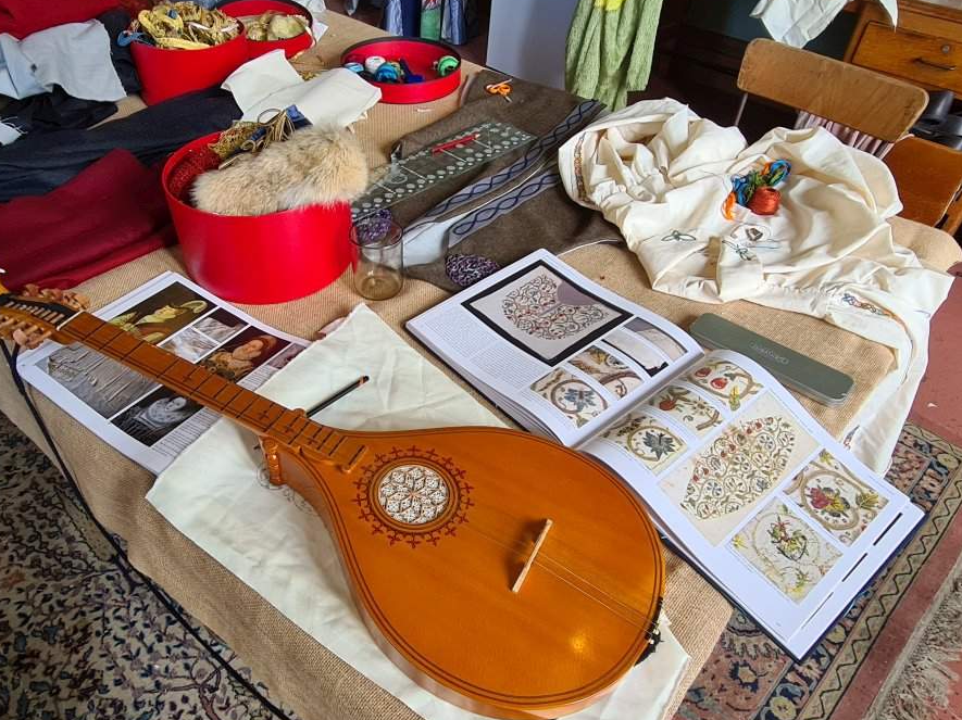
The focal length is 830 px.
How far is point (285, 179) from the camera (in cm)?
93.9
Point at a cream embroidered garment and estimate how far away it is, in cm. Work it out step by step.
Position in the image: (776, 250)
Edge pixels: (592, 123), (926, 337)
Apparent size = √((926 - 592)² + (337 - 123)²) = 397 px
Physical size ≈ 54.5 cm
Depth = focal length × physical size / apparent size = 830 × 54.5 / 397 = 113.9 cm
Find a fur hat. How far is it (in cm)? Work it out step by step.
Position in the image: (286, 175)
Edge pixels: (192, 197), (363, 156)
Apparent size = √((363 - 192)² + (197 - 156)²) = 176 px
Physical size ≈ 20.1 cm
Depth = focal length × physical size / apparent size = 830 × 20.1 / 176 = 94.8 cm
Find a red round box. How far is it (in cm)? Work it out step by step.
Position in the image: (260, 247)
Edge pixels: (173, 225), (347, 264)
Apparent size = √((347 - 173)² + (264 - 225)²) = 178 px
Physical size ≈ 21.5 cm
Depth = focal length × physical size / apparent size = 830 × 21.5 / 178 = 100.3 cm
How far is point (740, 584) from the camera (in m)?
0.786
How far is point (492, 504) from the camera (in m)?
0.768
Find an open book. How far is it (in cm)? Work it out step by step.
Position in the image: (683, 437)
Edge pixels: (464, 290), (870, 575)
Apparent size = √((870 - 464)² + (575 - 290)²) = 496 px
Physical size ≈ 52.9 cm
Depth = focal length × physical size / apparent size = 830 × 52.9 / 496 = 88.5 cm
